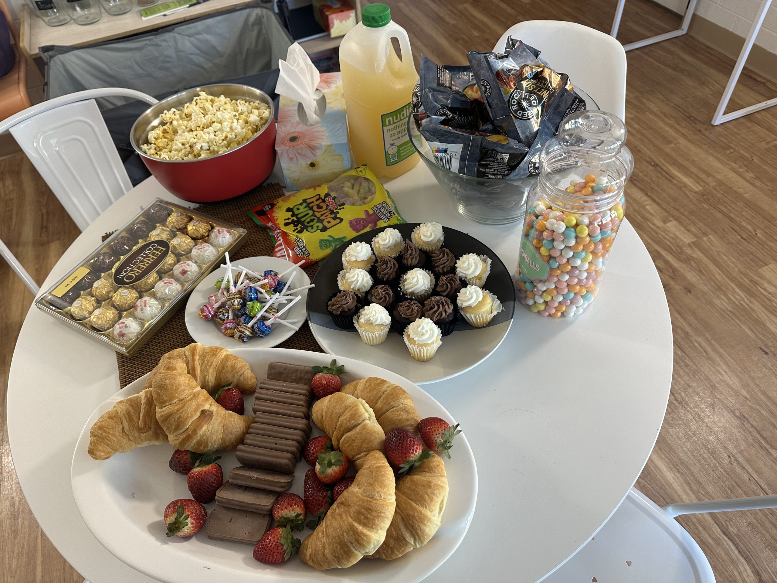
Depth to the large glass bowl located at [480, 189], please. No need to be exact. Approx. 93 centimetres.
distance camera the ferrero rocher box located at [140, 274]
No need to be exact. Approx. 95 centimetres.
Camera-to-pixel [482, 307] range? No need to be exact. Approx. 85 centimetres.
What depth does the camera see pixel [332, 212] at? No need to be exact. Approx. 101 centimetres.
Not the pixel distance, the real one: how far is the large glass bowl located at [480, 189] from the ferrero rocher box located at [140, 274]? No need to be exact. Approx. 46 centimetres.
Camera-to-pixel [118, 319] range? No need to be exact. Approx. 91 centimetres.
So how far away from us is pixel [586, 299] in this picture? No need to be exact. Approx. 90 centimetres.
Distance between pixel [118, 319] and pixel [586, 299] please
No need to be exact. Approx. 58 centimetres.
